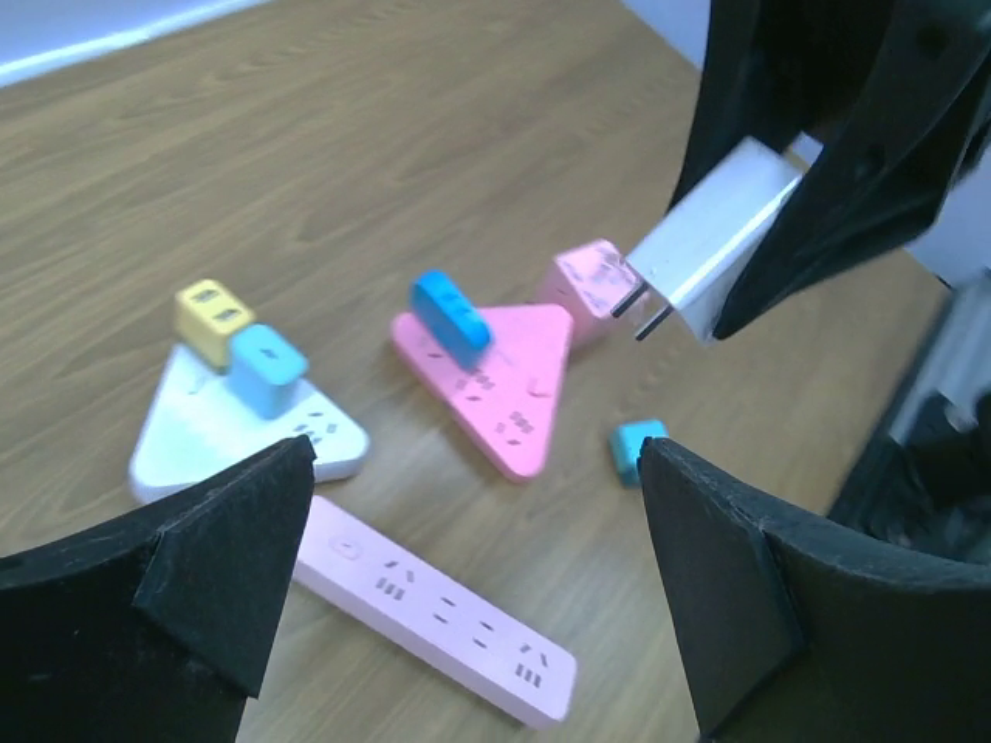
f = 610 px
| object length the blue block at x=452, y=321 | 64 millimetres |
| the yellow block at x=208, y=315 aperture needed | 41 millimetres |
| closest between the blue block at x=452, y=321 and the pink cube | The blue block |
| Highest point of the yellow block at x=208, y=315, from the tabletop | 80 millimetres |
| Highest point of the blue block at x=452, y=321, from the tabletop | 91 millimetres |
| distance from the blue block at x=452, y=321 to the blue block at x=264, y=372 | 117 millimetres |
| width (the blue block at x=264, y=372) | 46 millimetres |
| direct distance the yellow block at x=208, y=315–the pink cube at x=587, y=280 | 267 millimetres |
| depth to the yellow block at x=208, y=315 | 350 millimetres |
